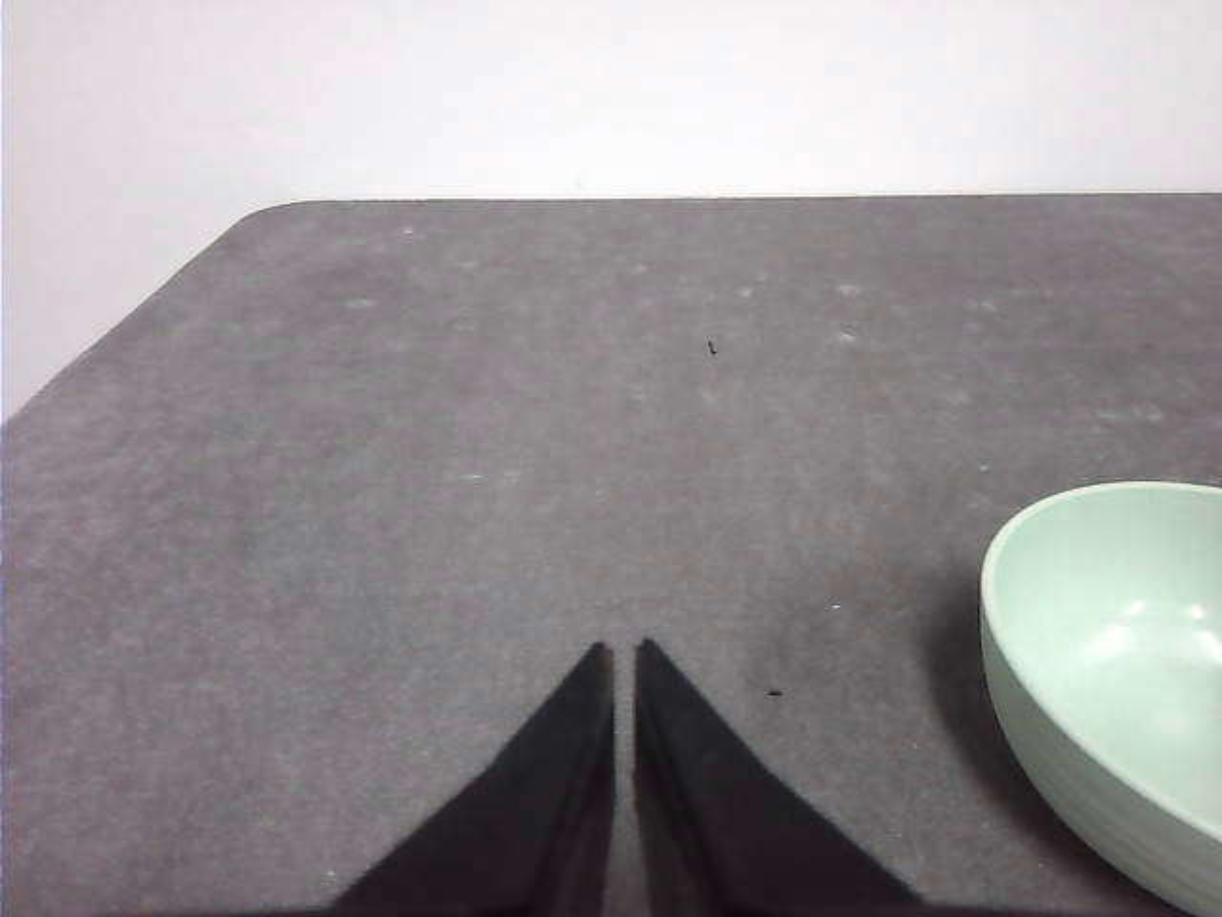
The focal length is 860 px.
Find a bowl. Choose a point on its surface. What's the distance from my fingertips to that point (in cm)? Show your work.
Where the fingertips would meet: at (632, 668), depth: about 12.3 cm
Bowl: at (1117, 669), depth: about 26.9 cm
Ahead = object depth - fingertip depth = 26.9 - 12.3 = 14.6 cm
Right of the fingertips: about 15.1 cm
Down from the fingertips: about 3.5 cm
Total distance = sqrt(ahead^2 + right^2 + down^2) = sqrt(14.6^2 + 15.1^2 + 3.5^2) = 21.3 cm
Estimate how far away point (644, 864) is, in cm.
22.7
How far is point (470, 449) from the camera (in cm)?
39.7
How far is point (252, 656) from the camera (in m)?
0.290
